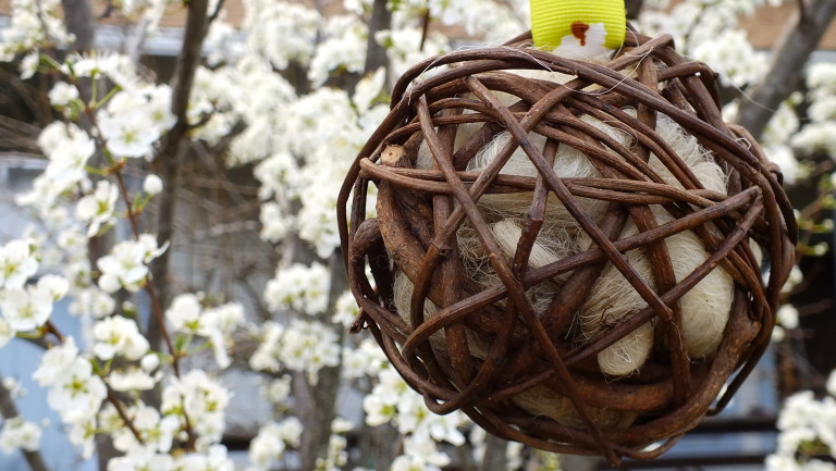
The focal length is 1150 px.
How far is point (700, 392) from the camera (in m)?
0.270
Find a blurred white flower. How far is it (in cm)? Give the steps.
Location: (118, 338)
Endpoints: (93, 333), (148, 346)
Size in the image = √((148 - 93)² + (346 - 333)²) = 57 px
Physical size ≈ 2.0 cm
Distance from the camera = focal length × physical size / size in the image = 1150 × 2.0 / 57 = 40.4 cm
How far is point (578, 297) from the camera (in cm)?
25.8
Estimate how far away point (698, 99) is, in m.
0.285
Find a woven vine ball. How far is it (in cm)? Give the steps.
Location: (566, 244)
Endpoints: (354, 162), (772, 322)
Size in the image = √((772 - 354)² + (322 - 162)²) = 448 px
Physical size ≈ 10.4 cm
Distance from the camera = focal length × physical size / size in the image = 1150 × 10.4 / 448 = 26.7 cm
